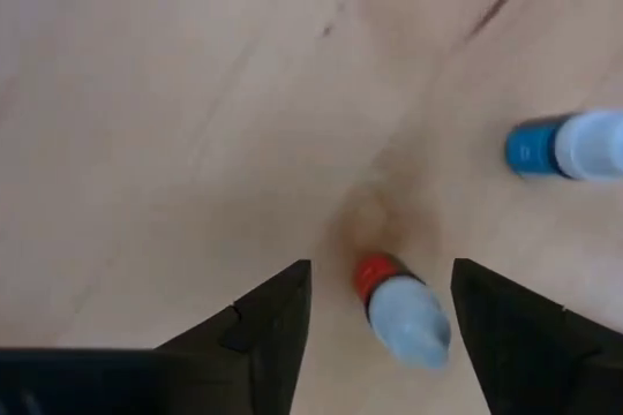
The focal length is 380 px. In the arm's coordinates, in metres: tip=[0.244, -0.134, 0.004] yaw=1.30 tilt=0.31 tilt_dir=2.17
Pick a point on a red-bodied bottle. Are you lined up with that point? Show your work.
Red-bodied bottle: at (399, 310)
Going straight down, the gripper lands at: (371, 276)
Gap right in the image ≈ 0.002 m
Gap up in the image ≈ -0.004 m
Image right, in the arm's axes = (cos(yaw), sin(yaw)) = (cos(1.30), sin(1.30)) = (0.267, 0.964)
Image up, in the arm's axes = (-sin(yaw), cos(yaw)) = (-0.964, 0.267)
Move = gap right * image right + gap up * image up = 0.002 * (0.267, 0.964) + (-0.004) * (-0.964, 0.267) = (0.004, 0.001) m
New position = tip + move = (0.244, -0.134) + (0.004, 0.001) = (0.248, -0.133) m
Distance to move = sqrt(0.004^2 + 0.001^2) = 0.004 m
Lined up (within 0.02 m)? 0.004 < 0.02, so yes
